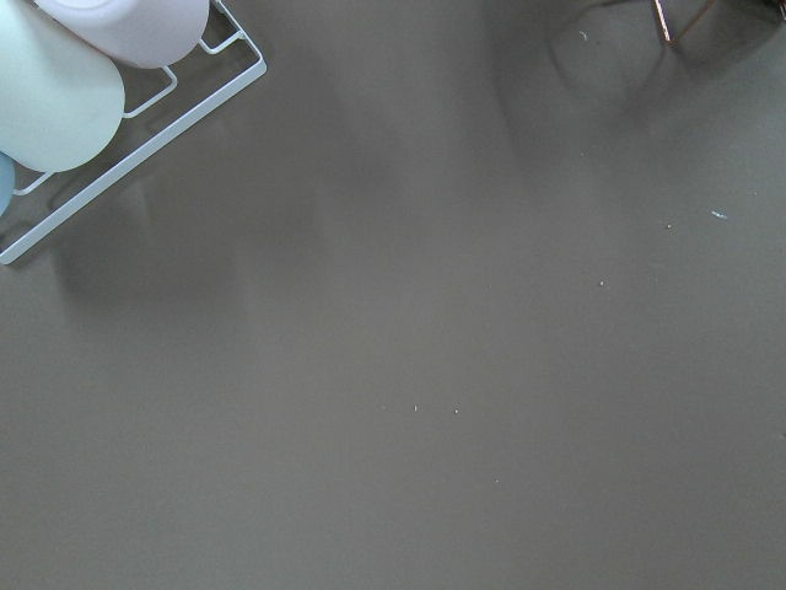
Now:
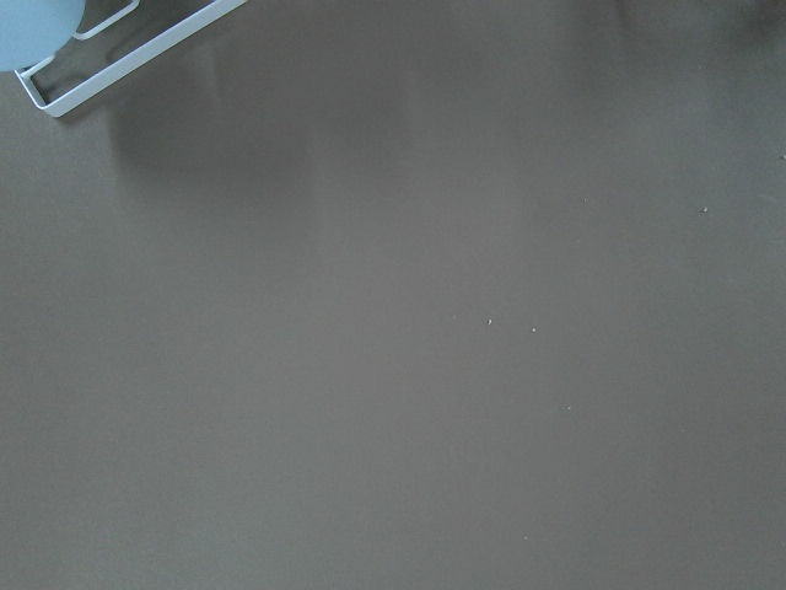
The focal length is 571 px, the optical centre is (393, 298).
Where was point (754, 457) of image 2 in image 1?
[676, 510]
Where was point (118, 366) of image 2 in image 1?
[79, 487]
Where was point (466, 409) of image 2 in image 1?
[402, 493]
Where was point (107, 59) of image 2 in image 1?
[49, 207]
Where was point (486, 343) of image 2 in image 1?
[415, 429]
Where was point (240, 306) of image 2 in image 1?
[185, 419]
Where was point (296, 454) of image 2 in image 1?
[249, 552]
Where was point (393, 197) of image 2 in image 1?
[316, 303]
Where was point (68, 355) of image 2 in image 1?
[32, 481]
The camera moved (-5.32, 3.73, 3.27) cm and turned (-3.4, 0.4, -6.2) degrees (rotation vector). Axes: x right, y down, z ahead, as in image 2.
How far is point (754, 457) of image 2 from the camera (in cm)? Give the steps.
Same point in image 1: (676, 510)
Lens distortion: small
With the camera's turn undone = (676, 510) rotated by (3.4, -0.4, 6.2) degrees = (643, 500)
Shift in x = 643 - 754 = -111 px
Pixels from centre = 643 - 393 = 250 px
Depth = (focal length · move right - pixels from centre · move ahead) / shift = (571 · (-5.32) - 250 · 3.27) / (-111) = (-3037.72 - 817.5) / (-111) = -3855.22 / (-111) = 34.7 cm
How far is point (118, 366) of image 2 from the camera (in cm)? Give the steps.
Same point in image 1: (79, 487)
Lens distortion: small
With the camera's turn undone = (79, 487) rotated by (3.4, -0.4, 6.2) degrees = (62, 416)
Shift in x = 62 - 118 = -56 px
Pixels from centre = 62 - 393 = -331 px
Depth = (focal length · move right - pixels from centre · move ahead) / shift = (571 · (-5.32) - (-331) · 3.27) / (-56) = (-3037.72 - (-1082.37)) / (-56) = -1955.35 / (-56) = 34.9 cm
